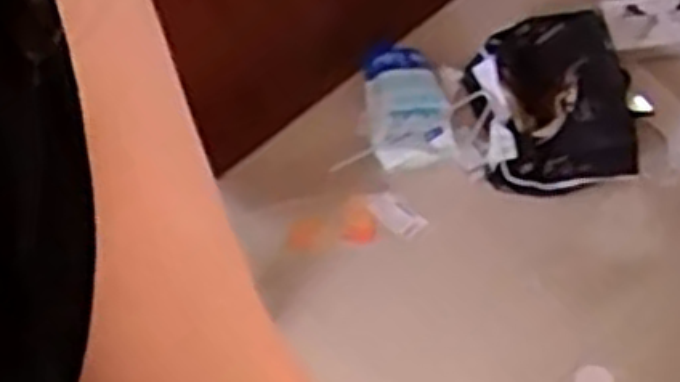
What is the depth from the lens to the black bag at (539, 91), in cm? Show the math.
Edges: (528, 17), (575, 191)
Real size parallel to the image plane ~ 30.5 cm
Size in pixels = sqrt((575 - 528)**2 + (191 - 17)**2) = 180 px
Focal length ~ 1010 px
Distance from the camera = focal length * real size / size in pixels = 1010 * 30.5 / 180 = 171.1 cm
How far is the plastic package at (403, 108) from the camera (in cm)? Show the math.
Edges: (403, 45), (403, 172)
Real size parallel to the image plane ~ 21.6 cm
Size in pixels = 172 - 45 = 127 px
Distance from the camera = focal length * real size / size in pixels = 1010 * 21.6 / 127 = 171.8 cm
